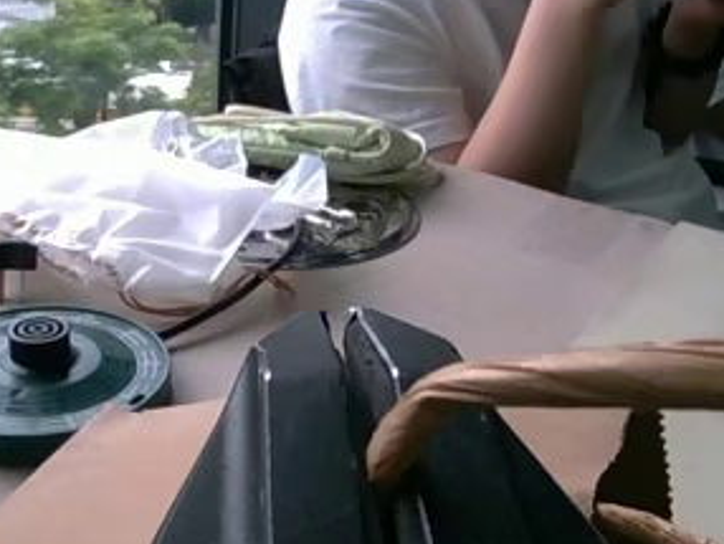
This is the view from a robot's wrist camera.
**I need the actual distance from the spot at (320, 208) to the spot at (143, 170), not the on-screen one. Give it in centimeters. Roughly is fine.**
10 cm

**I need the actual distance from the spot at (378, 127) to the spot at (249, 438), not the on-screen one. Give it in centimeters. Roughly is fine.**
65 cm

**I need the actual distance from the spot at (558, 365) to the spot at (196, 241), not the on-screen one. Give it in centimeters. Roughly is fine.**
45 cm

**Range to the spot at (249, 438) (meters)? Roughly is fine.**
0.07 m

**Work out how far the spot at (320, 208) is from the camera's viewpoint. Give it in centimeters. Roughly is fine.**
57 cm

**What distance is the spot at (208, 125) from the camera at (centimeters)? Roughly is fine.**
67 cm

